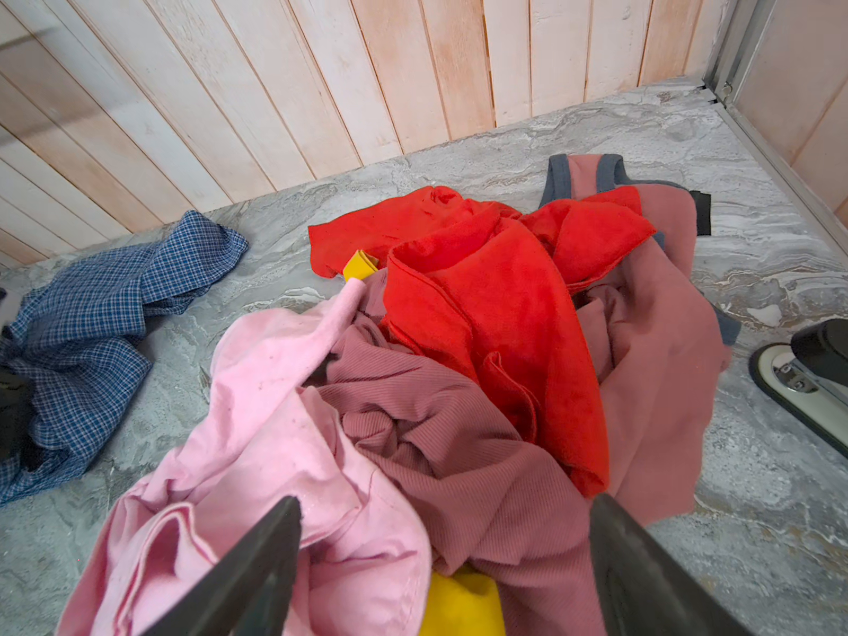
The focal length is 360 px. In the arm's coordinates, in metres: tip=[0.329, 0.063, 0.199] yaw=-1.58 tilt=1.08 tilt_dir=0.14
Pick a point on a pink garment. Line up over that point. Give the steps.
Pink garment: at (268, 447)
Going straight down, the gripper lands at: (493, 537)
Offset right in the picture ≈ -0.113 m
Offset up in the picture ≈ 0.040 m
Picture right, in the arm's axes = (cos(yaw), sin(yaw)) = (cos(-1.58), sin(-1.58)) = (-0.009, -1.000)
Picture up, in the arm's axes = (-sin(yaw), cos(yaw)) = (1.000, -0.009)
Move = offset right × picture right + offset up × picture up = -0.113 × (-0.009, -1.000) + 0.040 × (1.000, -0.009) = (0.041, 0.113) m
Target = tip + move = (0.329, 0.063) + (0.041, 0.113) = (0.370, 0.176) m
Distance to move = √(0.041² + 0.113²) = 0.120 m
Lined up to begin with (within 0.02 m)? 0.120 ≥ 0.02, so no
